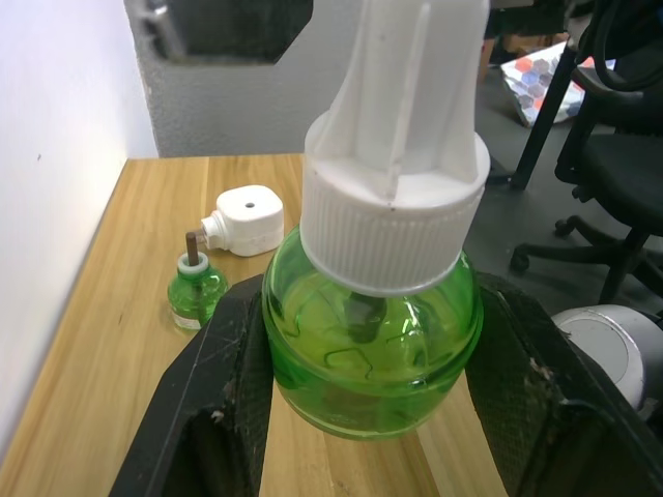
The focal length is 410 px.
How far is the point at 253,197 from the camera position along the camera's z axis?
351 mm

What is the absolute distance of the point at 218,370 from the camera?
61 mm

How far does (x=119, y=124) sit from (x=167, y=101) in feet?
0.474

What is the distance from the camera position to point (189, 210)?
40.7 centimetres

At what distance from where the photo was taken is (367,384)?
70mm

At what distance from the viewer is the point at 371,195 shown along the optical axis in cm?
5.6

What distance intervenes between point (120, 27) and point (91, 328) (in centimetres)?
40.4

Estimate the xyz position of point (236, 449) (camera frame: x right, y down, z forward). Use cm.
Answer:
(-1.3, 3.0, 6.0)

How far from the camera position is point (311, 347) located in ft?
0.228

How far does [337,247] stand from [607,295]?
1434mm

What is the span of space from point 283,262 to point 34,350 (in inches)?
11.21

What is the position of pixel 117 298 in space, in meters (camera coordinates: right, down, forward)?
(-0.159, 0.041, 0.313)

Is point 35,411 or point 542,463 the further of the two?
point 35,411

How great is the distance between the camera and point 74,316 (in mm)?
299

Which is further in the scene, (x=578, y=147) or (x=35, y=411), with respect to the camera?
(x=578, y=147)

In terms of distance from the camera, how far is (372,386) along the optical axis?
0.070 metres

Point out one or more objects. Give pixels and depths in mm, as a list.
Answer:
- mosquito repellent heater (247, 220): 328 mm

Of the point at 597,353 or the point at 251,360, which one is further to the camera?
the point at 597,353
